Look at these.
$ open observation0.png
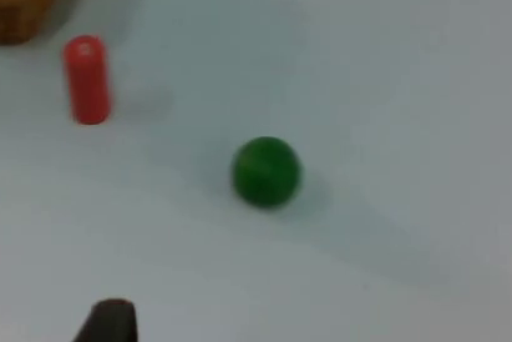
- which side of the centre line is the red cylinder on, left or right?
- Left
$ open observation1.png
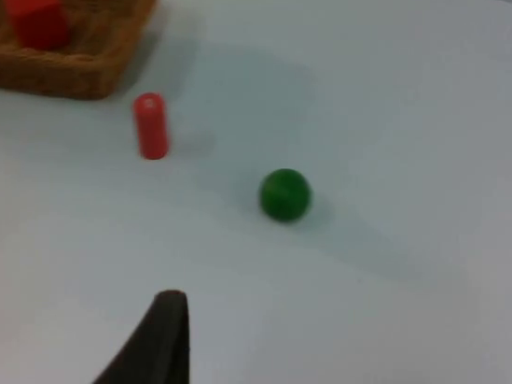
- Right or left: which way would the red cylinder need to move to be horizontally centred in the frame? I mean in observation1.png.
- Right
